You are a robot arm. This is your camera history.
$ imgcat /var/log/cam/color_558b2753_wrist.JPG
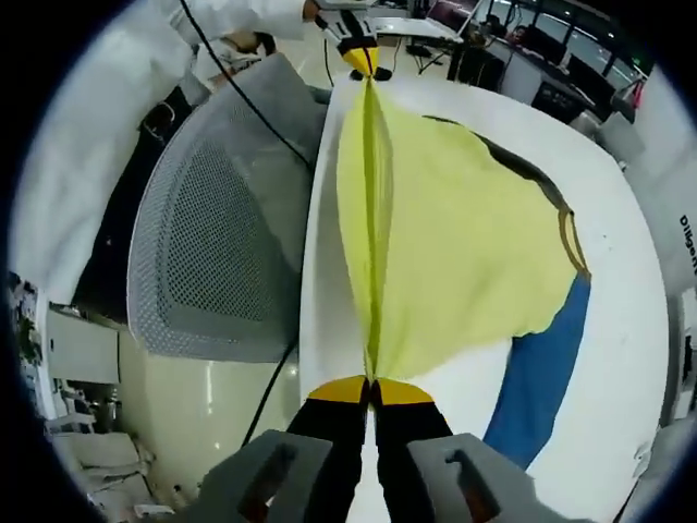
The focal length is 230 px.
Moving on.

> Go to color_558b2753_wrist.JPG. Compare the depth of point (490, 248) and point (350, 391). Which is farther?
point (490, 248)
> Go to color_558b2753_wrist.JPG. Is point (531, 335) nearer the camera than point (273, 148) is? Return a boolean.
true
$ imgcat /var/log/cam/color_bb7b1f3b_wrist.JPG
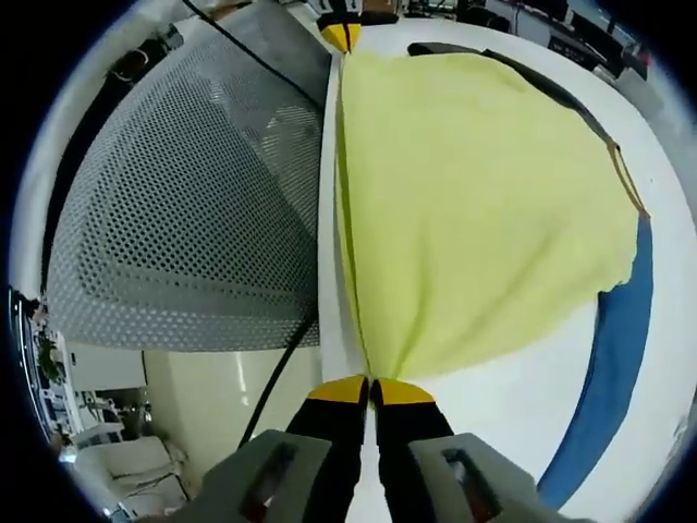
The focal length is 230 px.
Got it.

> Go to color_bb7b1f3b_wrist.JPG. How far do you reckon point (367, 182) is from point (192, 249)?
0.125 m
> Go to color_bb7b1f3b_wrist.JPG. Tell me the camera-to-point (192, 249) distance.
0.096 m
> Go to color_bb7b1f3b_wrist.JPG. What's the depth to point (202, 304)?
0.093 m
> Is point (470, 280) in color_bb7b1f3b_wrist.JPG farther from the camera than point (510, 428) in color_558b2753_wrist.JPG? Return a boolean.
false
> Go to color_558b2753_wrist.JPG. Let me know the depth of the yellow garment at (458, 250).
0.254 m
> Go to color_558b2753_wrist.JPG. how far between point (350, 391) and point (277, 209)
0.231 m
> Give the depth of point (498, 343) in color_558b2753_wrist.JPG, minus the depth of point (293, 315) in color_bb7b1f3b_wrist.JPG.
0.075 m
